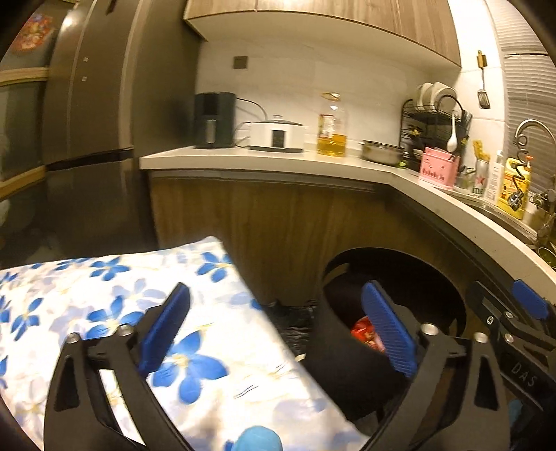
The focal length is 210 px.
In terms of distance to the camera, which is greater: point (x=161, y=344) or point (x=335, y=240)?
Answer: It would be point (x=335, y=240).
How far are point (x=119, y=214) and point (x=384, y=82) from each other?
Answer: They're about 159.6 cm apart.
In terms of distance to the camera, which is greater: point (x=384, y=82) or point (x=94, y=237)?
Answer: Point (x=384, y=82) lies farther out.
Distance of point (x=94, y=237) relative to point (x=413, y=288)?
Answer: About 116.4 cm.
